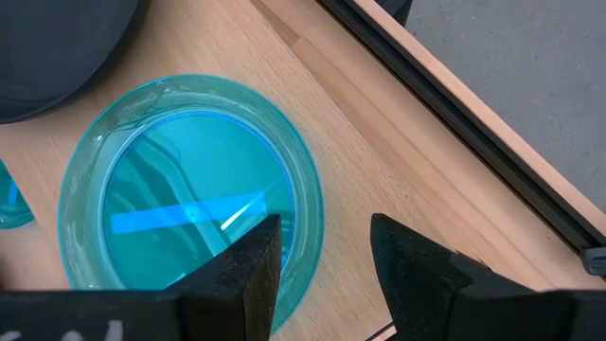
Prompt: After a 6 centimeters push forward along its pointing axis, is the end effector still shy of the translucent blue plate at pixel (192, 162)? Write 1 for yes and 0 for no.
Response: 1

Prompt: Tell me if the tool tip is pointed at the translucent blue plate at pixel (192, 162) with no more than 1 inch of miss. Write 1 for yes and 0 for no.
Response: 0

